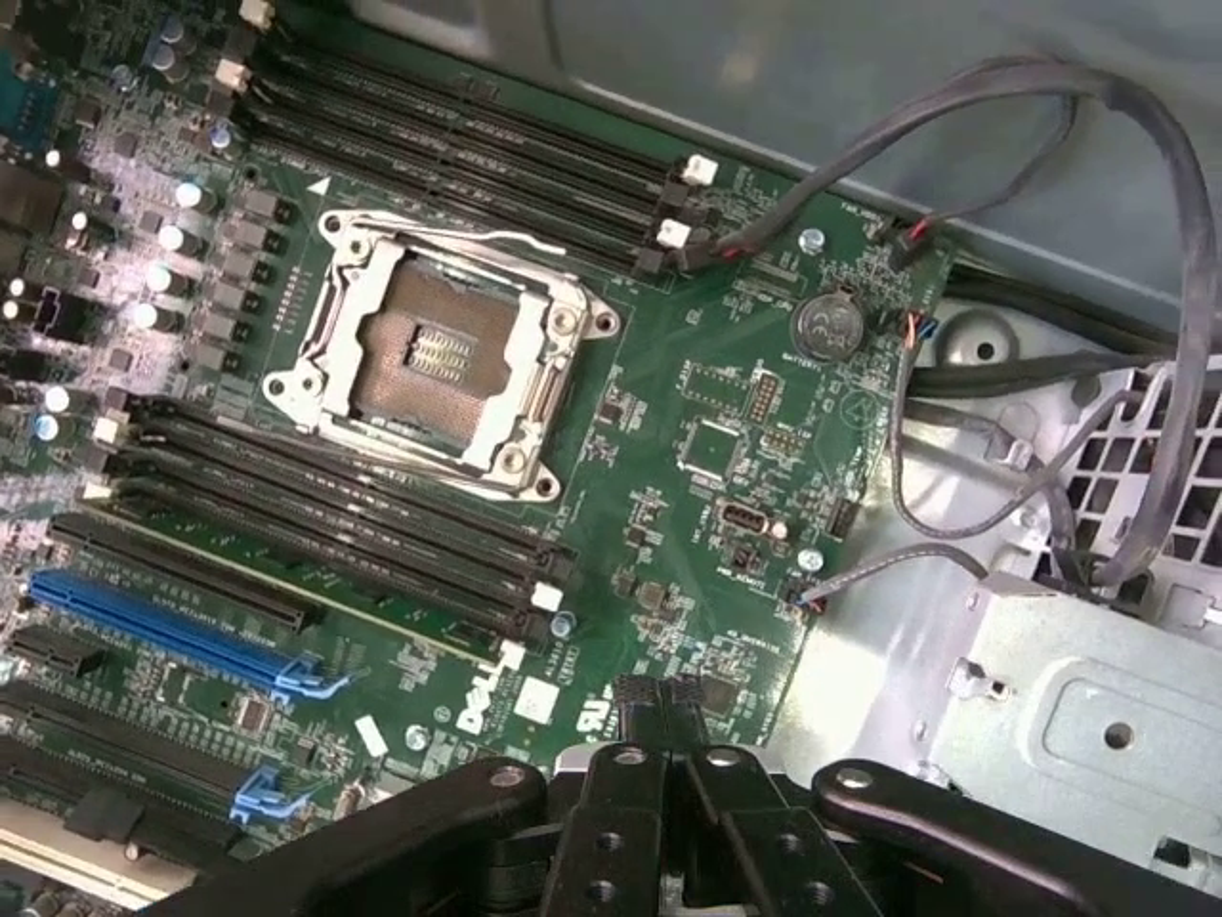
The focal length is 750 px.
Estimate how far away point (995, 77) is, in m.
0.145
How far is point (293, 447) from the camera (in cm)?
24.6
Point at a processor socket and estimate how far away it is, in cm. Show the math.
Pixel: (443, 339)
Edge pixels: (318, 300), (565, 387)
Size in pixels = √((565 − 318)² + (387 − 300)²) = 262 px
Physical size ≈ 8.4 cm
Distance = focal length × physical size ÷ size in pixels = 750 × 8.4 ÷ 262 = 24.0 cm
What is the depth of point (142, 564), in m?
0.242
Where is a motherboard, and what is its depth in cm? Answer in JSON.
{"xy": [392, 453], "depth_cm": 24.5}
